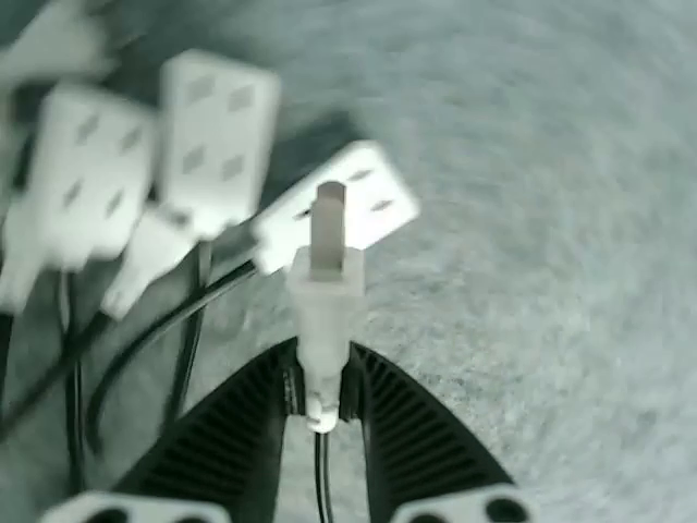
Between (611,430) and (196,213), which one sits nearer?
(196,213)

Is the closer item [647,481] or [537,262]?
[537,262]

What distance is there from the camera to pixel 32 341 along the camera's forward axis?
188 millimetres

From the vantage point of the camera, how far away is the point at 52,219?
0.148 metres

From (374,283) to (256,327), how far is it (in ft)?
0.159

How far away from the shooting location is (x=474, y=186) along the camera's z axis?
17.8 cm

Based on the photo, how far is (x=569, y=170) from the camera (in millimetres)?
177

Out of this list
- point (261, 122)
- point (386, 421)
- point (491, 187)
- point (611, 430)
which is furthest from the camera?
point (611, 430)

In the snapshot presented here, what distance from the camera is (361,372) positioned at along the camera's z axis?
114 millimetres

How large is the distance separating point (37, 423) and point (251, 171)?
142 mm

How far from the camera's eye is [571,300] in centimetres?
19.2

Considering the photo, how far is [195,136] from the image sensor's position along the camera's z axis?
0.486 feet

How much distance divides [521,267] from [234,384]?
0.123 metres

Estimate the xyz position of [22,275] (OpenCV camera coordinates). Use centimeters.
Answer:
(-11.7, 0.4, 16.9)

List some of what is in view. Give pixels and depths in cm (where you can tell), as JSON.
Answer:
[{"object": "two-prong plug", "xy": [323, 279]}, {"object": "outlet socket", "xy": [375, 196], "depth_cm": 16.2}]

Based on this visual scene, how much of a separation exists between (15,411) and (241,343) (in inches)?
3.74

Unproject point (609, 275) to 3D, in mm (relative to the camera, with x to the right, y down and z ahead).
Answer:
(95, 5, 189)

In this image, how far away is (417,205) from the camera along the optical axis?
0.179 metres
